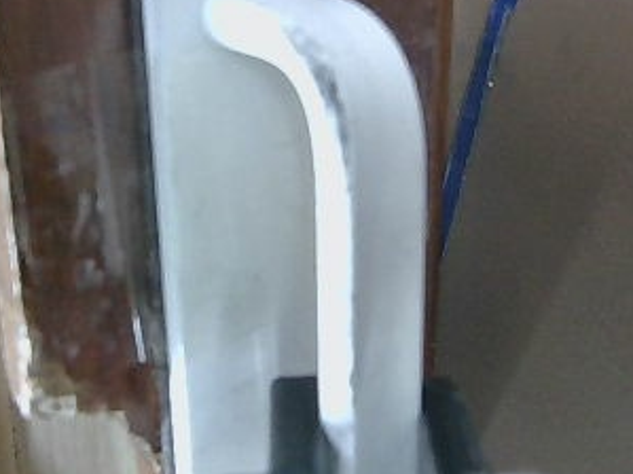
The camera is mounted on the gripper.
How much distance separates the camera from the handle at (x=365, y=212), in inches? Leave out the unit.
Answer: 4.8
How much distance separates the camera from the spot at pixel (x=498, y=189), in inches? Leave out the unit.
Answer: 12.9
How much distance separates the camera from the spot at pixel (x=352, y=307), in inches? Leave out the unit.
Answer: 4.9
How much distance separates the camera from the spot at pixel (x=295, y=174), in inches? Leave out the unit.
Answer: 5.6
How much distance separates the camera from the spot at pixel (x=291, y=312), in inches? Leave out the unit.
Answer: 5.8
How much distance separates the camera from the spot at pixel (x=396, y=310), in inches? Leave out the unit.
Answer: 5.1
